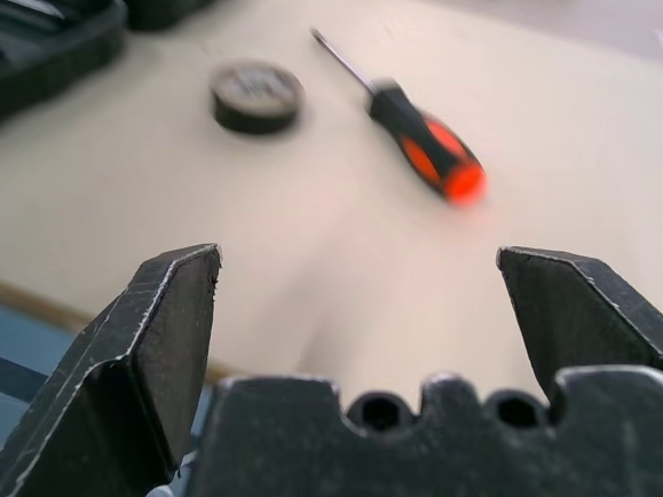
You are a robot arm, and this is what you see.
Prompt: How far off is the spot at pixel <344, 91> from the spot at pixel <230, 64>? (in mm)
Response: 71

Prompt: What distance is the spot at pixel <369, 158> from the camera at? (in mm)
Response: 238

Prompt: Depth estimate for the spot at pixel <655, 342>, please. (in mm)
Response: 60

Prompt: depth from camera for the spot at pixel <244, 140>
(in mm)
Response: 232

Prompt: If I drew a straight line from the spot at pixel <369, 158> to the spot at pixel <244, 140>, how long would it be? (in mm)
Response: 65

Prompt: Is the spot at pixel <204, 266> set back farther from the camera than the spot at pixel <344, 91>?
Response: no

